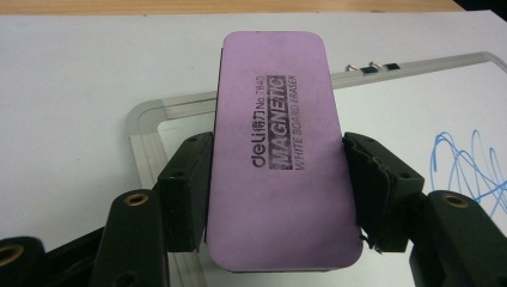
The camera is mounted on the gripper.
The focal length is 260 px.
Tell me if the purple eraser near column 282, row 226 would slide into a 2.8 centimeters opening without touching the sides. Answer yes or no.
No
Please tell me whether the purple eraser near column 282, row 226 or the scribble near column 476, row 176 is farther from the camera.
I think the scribble.
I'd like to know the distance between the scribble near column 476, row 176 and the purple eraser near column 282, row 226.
Roughly 21.6 centimeters in a straight line.
